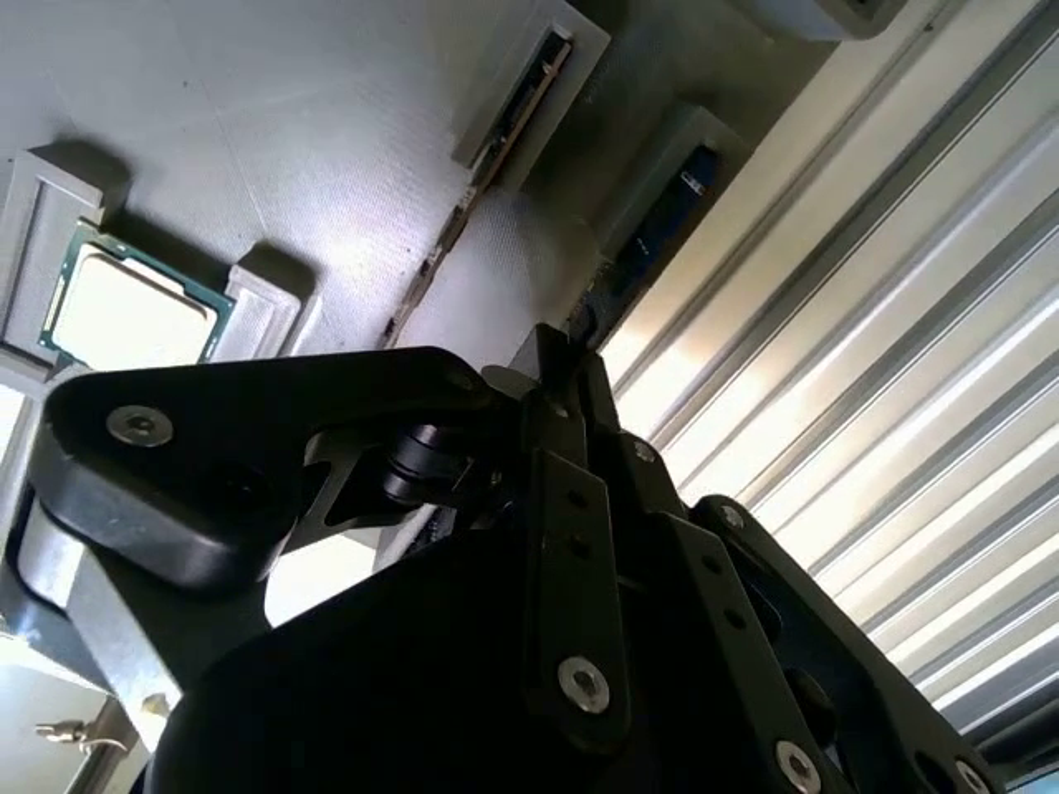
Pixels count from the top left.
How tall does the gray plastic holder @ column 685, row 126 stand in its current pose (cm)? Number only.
2.4
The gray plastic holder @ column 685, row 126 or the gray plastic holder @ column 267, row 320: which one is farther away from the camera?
gray plastic holder @ column 267, row 320
